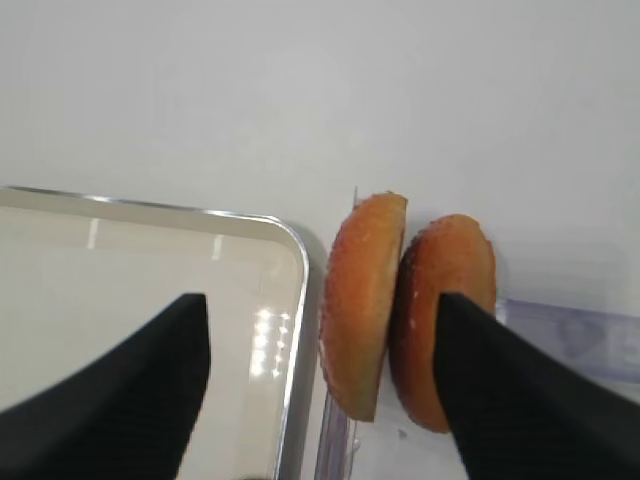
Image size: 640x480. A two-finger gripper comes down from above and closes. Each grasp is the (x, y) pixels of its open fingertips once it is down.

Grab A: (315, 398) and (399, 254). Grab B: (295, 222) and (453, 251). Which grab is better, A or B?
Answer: B

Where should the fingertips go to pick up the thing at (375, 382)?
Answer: [[300, 291], [423, 313]]

